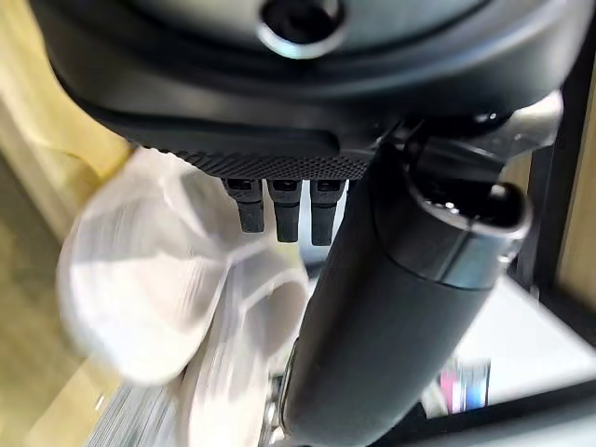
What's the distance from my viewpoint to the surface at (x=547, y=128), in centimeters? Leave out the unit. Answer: 5.4
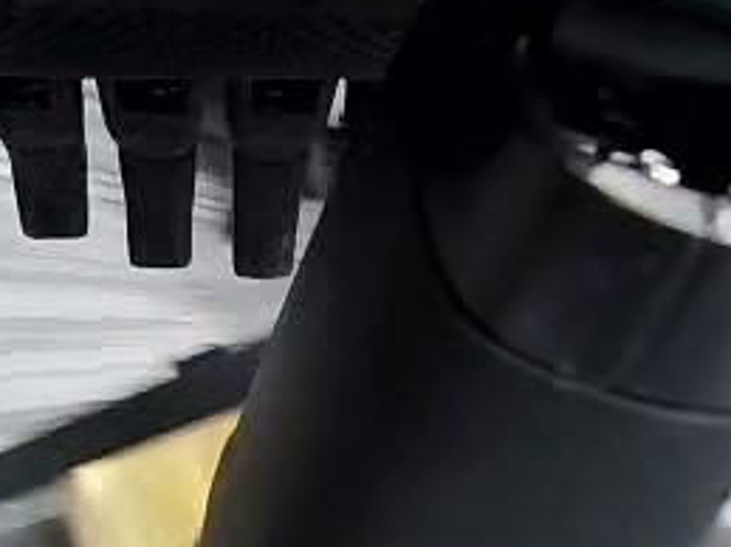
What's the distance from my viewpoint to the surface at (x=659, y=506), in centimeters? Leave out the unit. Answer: 7.0
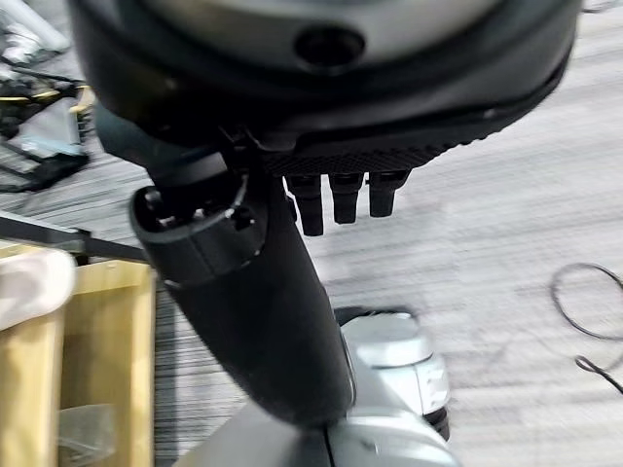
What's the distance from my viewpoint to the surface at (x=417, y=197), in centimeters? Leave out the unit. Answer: 62.2
